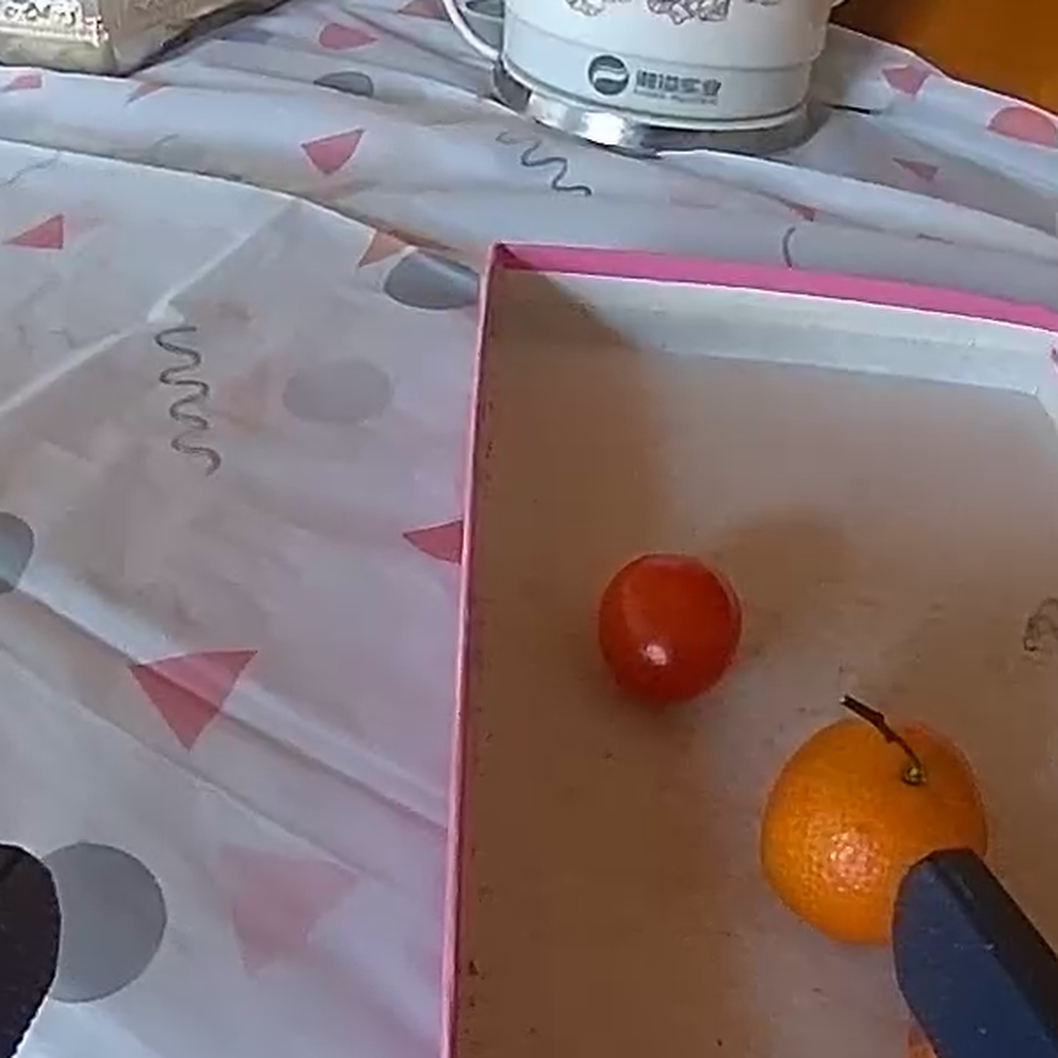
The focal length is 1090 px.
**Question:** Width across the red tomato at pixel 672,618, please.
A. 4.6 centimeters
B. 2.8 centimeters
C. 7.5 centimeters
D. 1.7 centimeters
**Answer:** B.

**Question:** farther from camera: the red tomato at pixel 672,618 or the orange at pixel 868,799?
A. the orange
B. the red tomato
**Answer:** B.

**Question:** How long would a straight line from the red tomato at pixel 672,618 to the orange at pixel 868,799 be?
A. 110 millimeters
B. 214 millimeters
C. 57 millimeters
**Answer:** C.

